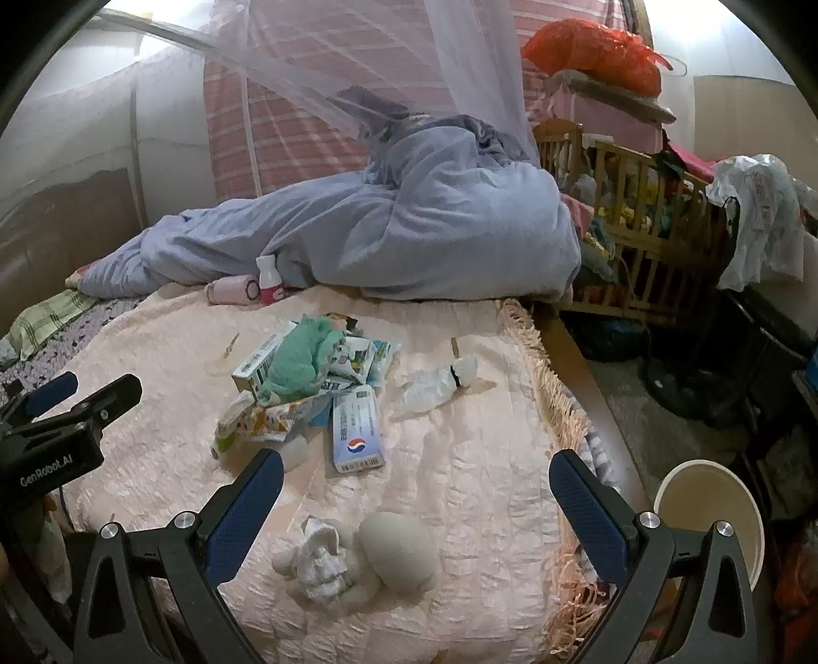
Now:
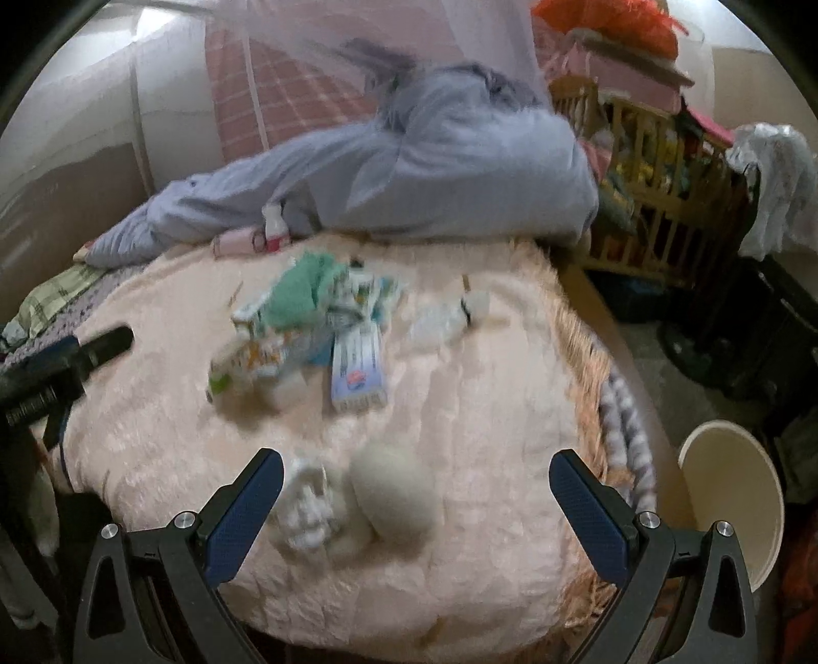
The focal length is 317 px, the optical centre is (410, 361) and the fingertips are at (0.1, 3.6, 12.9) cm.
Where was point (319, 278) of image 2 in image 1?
[318, 344]
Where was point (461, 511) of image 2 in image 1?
[455, 562]
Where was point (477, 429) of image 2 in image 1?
[468, 489]
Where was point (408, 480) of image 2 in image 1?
[410, 538]
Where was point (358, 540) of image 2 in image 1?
[368, 590]
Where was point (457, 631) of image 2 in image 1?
[455, 662]
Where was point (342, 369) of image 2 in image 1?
[342, 433]
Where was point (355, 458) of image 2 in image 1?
[364, 521]
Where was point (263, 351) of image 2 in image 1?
[269, 417]
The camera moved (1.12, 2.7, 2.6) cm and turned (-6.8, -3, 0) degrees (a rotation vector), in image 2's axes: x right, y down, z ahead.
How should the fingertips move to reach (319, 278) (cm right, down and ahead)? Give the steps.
Same point in image 1: (318, 344)
Lens distortion: too large to triangulate
Depth by eye ≈ 29.8 cm
Right of the camera ≈ -9.1 cm
Down from the camera ≈ -8.3 cm
Offset = (right, down, depth) - fingertips = (-9.1, -8.3, 29.8) - (0.1, 3.6, 12.9) = (-9.2, -11.9, 16.9) cm
Between the fingers? no
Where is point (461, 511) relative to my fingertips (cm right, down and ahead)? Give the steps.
Same point in image 1: (455, 562)
Lens distortion: too large to triangulate
Depth by eye ≈ 18.1 cm
Right of the camera ≈ 3.2 cm
Down from the camera ≈ 9.4 cm
Offset = (right, down, depth) - fingertips = (3.2, 9.4, 18.1) - (0.1, 3.6, 12.9) = (3.1, 5.8, 5.2) cm
Between the fingers? no
